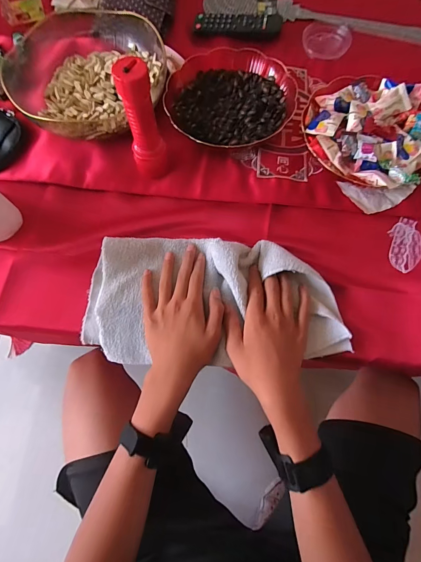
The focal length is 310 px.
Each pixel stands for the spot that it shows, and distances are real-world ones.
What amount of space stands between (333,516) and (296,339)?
177 millimetres

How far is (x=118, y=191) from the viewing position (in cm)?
47.0

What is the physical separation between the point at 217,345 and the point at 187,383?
59 millimetres

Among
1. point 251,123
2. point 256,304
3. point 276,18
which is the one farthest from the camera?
point 276,18

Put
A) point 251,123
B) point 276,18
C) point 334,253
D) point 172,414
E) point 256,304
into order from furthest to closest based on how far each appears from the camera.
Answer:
point 276,18 > point 251,123 > point 334,253 > point 256,304 > point 172,414

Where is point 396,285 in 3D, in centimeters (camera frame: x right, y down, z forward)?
(24.7, 0.6, 41.0)

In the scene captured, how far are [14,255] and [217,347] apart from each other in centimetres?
31.3

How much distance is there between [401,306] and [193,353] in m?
0.279

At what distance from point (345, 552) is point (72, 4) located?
0.919 m

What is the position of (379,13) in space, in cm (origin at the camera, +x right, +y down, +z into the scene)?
(31.7, -50.2, 58.1)

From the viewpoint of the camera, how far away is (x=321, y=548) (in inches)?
12.04

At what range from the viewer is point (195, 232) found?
1.470ft

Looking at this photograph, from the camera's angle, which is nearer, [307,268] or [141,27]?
[307,268]

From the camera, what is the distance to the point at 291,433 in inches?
12.83

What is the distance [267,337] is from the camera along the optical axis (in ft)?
1.195

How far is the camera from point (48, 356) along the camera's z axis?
82.2 cm

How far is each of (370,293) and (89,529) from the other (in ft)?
1.389

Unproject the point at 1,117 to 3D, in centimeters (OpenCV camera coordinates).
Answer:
(-33.4, -26.2, 49.5)

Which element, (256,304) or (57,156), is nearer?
(256,304)

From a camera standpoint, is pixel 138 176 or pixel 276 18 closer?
pixel 138 176

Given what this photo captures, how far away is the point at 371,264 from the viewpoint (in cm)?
42.5

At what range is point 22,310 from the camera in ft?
1.394

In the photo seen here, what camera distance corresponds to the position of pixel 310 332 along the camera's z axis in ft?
1.298
